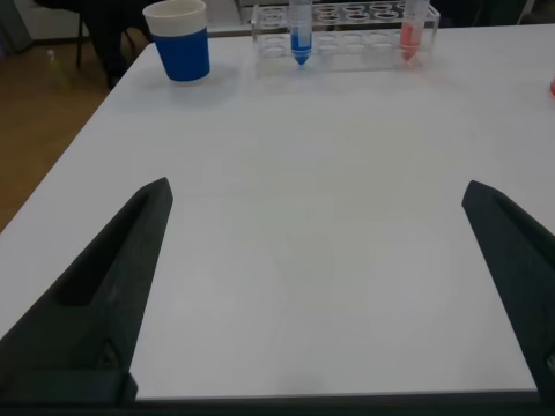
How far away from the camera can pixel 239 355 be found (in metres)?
0.227

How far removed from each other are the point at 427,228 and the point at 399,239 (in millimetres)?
27

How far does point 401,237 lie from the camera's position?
0.287 meters

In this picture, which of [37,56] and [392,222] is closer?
[392,222]

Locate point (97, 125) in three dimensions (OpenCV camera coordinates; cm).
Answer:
(-21.1, -9.7, 44.4)

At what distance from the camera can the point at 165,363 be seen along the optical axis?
22.7 cm

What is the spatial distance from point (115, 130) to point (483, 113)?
1.380 ft

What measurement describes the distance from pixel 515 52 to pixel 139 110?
1.754ft

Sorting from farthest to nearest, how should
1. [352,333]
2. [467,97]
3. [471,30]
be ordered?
1. [471,30]
2. [467,97]
3. [352,333]

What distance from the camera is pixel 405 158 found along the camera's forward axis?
1.185ft

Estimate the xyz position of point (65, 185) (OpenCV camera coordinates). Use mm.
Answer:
(-203, -22, 363)

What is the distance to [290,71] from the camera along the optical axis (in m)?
0.524

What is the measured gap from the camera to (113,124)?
1.459 feet

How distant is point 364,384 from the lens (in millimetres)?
209

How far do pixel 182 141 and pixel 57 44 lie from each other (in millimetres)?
3132

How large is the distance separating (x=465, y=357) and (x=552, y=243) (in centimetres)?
14.5

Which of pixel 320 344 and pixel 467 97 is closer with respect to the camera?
pixel 320 344

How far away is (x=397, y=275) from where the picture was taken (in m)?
0.261

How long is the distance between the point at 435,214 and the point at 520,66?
0.347 meters

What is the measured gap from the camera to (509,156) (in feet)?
1.162

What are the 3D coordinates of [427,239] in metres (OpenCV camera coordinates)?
(0.115, 0.024, 0.283)

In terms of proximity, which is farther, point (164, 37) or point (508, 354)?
point (164, 37)

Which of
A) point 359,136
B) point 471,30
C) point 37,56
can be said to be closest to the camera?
point 359,136
